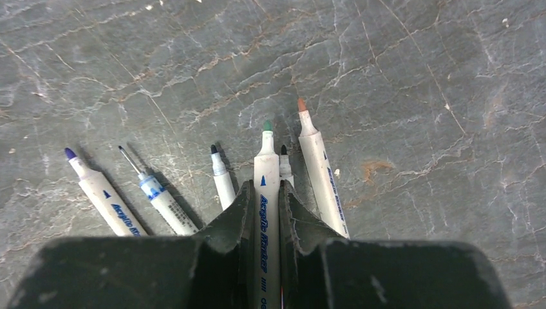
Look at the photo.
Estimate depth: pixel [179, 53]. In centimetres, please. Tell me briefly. Pixel [179, 53] sits 15.2 cm from the camera.
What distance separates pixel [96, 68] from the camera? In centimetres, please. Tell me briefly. The distance between the lens and pixel [96, 68] is 15.3 cm.
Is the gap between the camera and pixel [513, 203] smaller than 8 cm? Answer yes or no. No.
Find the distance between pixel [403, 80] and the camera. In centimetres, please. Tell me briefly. Relative to the camera, pixel [403, 80] sits at a depth of 15.5 cm.
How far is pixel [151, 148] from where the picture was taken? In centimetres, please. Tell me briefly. The camera sees pixel [151, 148] at a depth of 16.0 cm.
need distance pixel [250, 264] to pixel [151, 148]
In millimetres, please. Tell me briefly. The actual distance between pixel [250, 264] and pixel [151, 148] is close to 96 mm.
